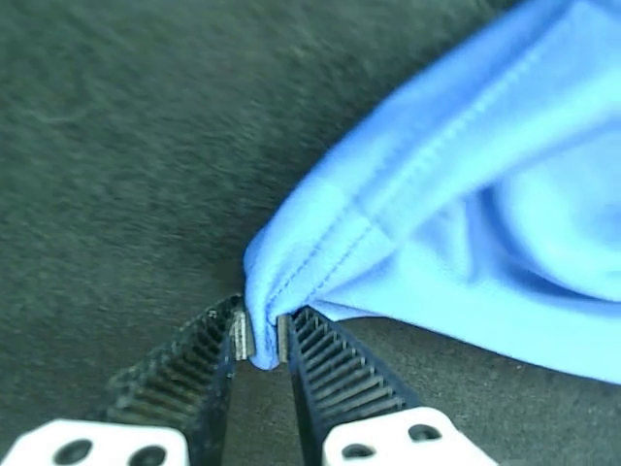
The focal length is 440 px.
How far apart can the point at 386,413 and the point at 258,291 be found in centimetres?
5.5

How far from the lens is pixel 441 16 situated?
13.4cm

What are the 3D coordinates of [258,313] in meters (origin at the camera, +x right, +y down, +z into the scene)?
(-0.012, 0.025, 0.127)

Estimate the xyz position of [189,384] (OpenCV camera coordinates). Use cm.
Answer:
(-2.2, 3.2, 9.0)

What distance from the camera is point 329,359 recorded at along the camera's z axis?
9.8 centimetres

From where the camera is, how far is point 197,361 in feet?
0.316

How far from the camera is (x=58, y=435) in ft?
0.231

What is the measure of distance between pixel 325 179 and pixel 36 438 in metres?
0.092

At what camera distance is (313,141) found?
149mm

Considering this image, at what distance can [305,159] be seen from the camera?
0.151m

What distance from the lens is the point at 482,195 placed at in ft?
0.475

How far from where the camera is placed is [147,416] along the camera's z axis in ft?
0.265

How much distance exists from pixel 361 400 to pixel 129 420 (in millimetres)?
43

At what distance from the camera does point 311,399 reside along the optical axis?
8.8 cm

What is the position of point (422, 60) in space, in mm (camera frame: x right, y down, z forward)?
(38, -51, 138)

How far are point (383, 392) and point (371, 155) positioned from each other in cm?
7.0
